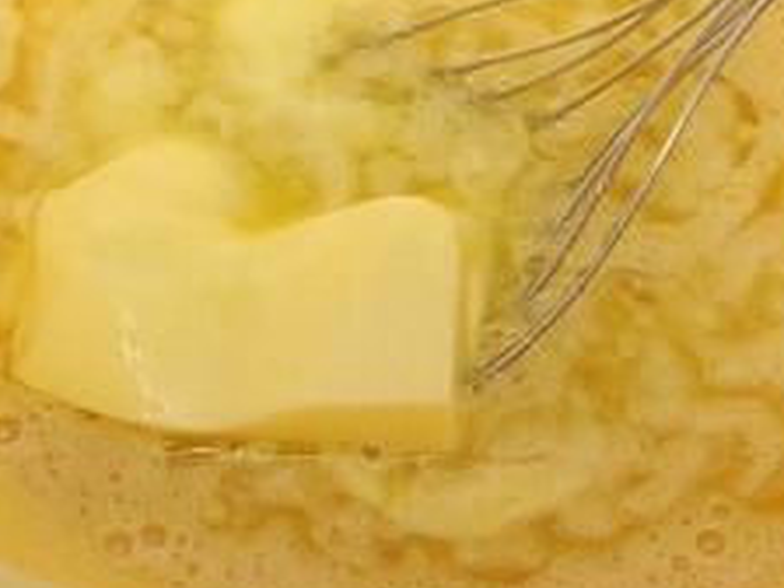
How far away from the viewer does the metal whisk wire located at column 694, row 29 sit? In inches, please. Roughly is fine.
=> 16 inches.
Length of the block of butter located at column 239, row 306? In inches, please. Roughly is fine.
=> 2 inches.
So how far away from us is the block of butter located at column 239, row 306 in this picture? In inches, please. Roughly is fine.
=> 14 inches.
